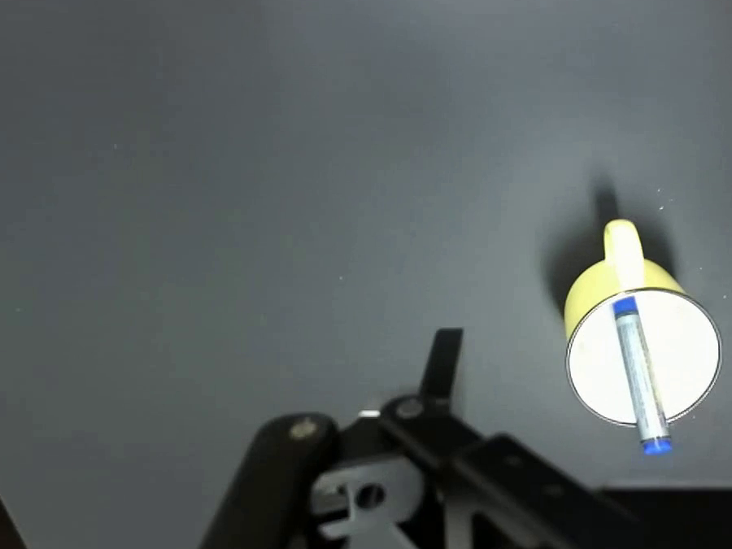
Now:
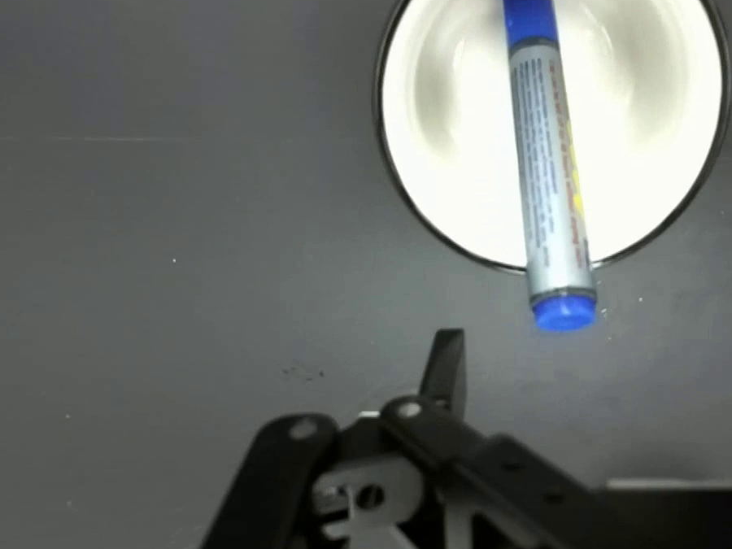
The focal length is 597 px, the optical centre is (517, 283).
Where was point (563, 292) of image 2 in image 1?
[655, 438]
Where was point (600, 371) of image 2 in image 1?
[673, 461]
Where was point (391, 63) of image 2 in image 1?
[572, 346]
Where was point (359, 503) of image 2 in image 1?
on the gripper
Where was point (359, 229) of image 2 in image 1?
[528, 391]
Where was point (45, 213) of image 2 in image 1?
[361, 396]
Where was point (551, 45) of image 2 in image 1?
[636, 314]
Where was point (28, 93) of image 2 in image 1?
[360, 338]
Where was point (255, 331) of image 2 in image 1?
hidden
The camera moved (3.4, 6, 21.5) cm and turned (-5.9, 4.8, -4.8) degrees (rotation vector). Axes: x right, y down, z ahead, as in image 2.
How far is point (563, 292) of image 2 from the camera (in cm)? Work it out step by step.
In image 1: (655, 438)
Lens distortion: small
With the camera's turn undone = (655, 438) rotated by (5.9, -4.8, 4.8) degrees = (590, 381)
Parallax in y = 381 - 292 = 89 px
Pixels from centre = 381 - 283 = 98 px
Depth = (focal length × move down - pixels from centre × move ahead) / parallax = (597 × 6 - 98 × 21.5) / 89 = (3582 - 2107) / 89 = 1475 / 89 = 16.6 cm
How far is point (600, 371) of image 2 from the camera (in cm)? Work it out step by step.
In image 1: (673, 461)
Lens distortion: small
With the camera's turn undone = (673, 461) rotated by (5.9, -4.8, 4.8) degrees = (605, 403)
Parallax in y = 403 - 371 = 32 px
Pixels from centre = 403 - 283 = 120 px
Depth = (focal length × move down - pixels from centre × move ahead) / parallax = (597 × 6 - 120 × 21.5) / 32 = (3582 - 2580) / 32 = 1002 / 32 = 31.3 cm
